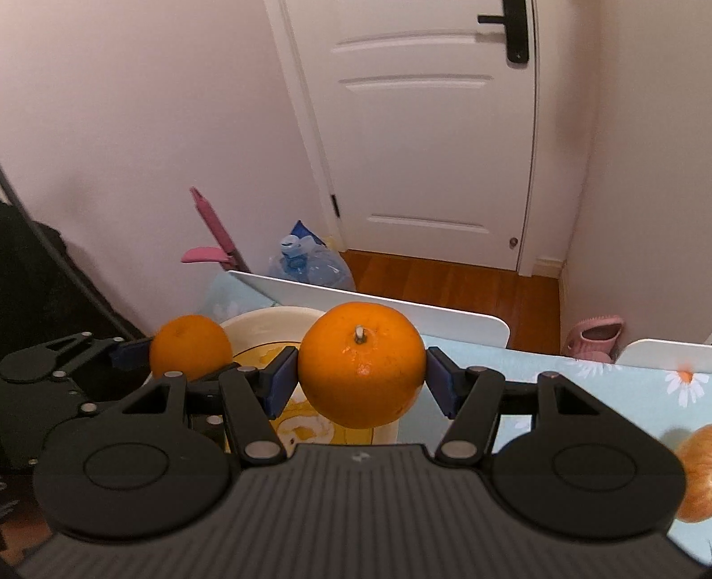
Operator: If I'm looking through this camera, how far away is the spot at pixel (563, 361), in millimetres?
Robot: Close to 228 millimetres.
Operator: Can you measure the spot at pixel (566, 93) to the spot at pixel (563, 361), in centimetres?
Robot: approx 88.0 centimetres
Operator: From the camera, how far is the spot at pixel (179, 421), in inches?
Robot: About 2.6 inches.
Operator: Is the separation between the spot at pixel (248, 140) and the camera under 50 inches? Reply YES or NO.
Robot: YES
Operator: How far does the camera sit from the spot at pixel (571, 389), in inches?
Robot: The depth is 3.0 inches.
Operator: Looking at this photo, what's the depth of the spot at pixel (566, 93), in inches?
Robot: It's about 27.1 inches away.
